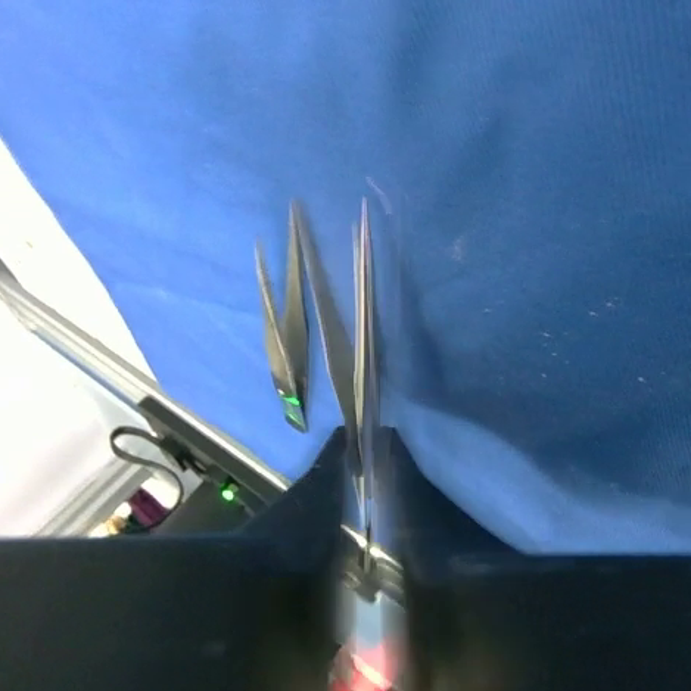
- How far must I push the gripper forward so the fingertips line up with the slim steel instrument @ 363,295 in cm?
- 0.9 centimeters.
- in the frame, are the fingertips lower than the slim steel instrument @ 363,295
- Yes.
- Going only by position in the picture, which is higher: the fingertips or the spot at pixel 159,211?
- The spot at pixel 159,211.
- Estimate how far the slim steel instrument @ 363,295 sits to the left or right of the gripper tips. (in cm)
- 0.1 centimeters to the left.
